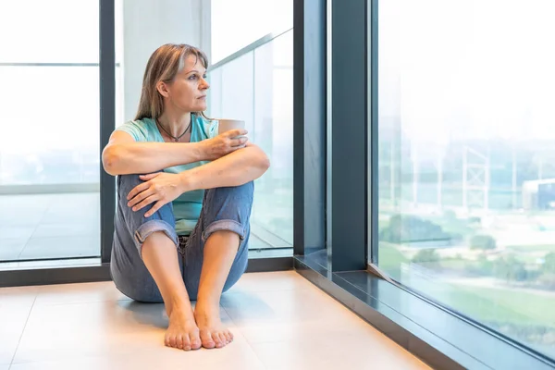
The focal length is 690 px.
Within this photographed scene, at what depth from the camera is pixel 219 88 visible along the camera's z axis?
9.62ft

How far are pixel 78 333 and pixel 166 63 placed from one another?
2.86 feet

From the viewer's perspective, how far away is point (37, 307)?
234 cm

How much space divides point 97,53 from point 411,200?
1.39m

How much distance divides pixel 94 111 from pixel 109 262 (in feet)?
2.01

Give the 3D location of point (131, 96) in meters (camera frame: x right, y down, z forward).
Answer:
(-0.59, -0.36, 2.81)

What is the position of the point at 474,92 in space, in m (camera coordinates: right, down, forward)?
(0.54, -0.25, 1.90)

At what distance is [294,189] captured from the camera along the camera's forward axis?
10.00 feet

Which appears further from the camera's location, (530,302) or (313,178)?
(313,178)

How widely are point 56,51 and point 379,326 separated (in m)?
1.62

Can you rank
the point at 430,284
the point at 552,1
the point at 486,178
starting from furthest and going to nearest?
the point at 430,284 > the point at 486,178 > the point at 552,1

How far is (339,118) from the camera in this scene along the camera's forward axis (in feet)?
8.44

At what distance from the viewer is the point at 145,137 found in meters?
2.20

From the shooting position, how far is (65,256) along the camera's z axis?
9.33 feet

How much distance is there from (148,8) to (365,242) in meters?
1.28

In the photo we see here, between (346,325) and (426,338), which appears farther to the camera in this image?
(346,325)

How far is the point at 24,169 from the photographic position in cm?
269

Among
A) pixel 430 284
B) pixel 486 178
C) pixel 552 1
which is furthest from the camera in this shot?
pixel 430 284

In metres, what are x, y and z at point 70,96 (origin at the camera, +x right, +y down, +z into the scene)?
(-0.82, -0.35, 2.73)

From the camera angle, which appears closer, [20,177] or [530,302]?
[530,302]

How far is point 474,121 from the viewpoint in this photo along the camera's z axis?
6.24ft

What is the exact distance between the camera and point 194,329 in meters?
1.90

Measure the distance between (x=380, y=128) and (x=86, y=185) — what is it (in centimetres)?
120
